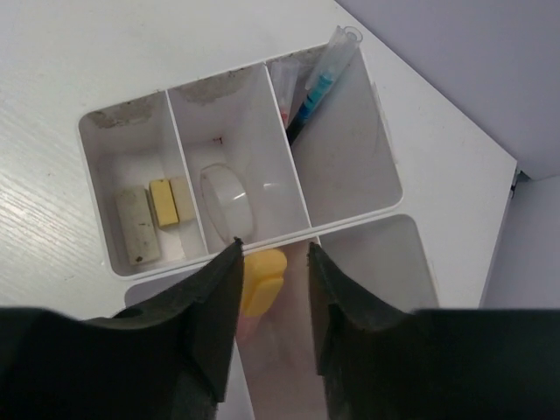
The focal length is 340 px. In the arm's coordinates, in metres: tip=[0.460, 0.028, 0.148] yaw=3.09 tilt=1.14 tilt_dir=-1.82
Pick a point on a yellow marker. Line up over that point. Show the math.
Yellow marker: at (261, 278)
Spot straight below the gripper: (254, 256)
Offset right in the image ≈ 0.005 m
Offset up in the image ≈ -0.011 m
Image right, in the arm's axes = (cos(yaw), sin(yaw)) = (cos(3.09), sin(3.09)) = (-0.999, 0.052)
Image up, in the arm's axes = (-sin(yaw), cos(yaw)) = (-0.052, -0.999)
Move = offset right · image right + offset up · image up = 0.005 · (-0.999, 0.052) + (-0.011) · (-0.052, -0.999) = (-0.004, 0.011) m
New position = tip + move = (0.460, 0.028) + (-0.004, 0.011) = (0.456, 0.039) m
Length of the move = √((-0.004)² + 0.011²) = 0.012 m
Lined up already (within 0.02 m)? 0.012 < 0.02, so yes
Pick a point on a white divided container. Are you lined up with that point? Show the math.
White divided container: at (185, 167)
Spot straight below the gripper: (254, 256)
Offset right in the image ≈ -0.035 m
Offset up in the image ≈ 0.045 m
Image right, in the arm's axes = (cos(yaw), sin(yaw)) = (cos(3.09), sin(3.09)) = (-0.999, 0.052)
Image up, in the arm's axes = (-sin(yaw), cos(yaw)) = (-0.052, -0.999)
Move = offset right · image right + offset up · image up = -0.035 · (-0.999, 0.052) + 0.045 · (-0.052, -0.999) = (0.033, -0.047) m
New position = tip + move = (0.460, 0.028) + (0.033, -0.047) = (0.493, -0.019) m
Length of the move = √(0.033² + (-0.047)²) = 0.057 m
Lined up (within 0.02 m)? 0.057 ≥ 0.02, so no
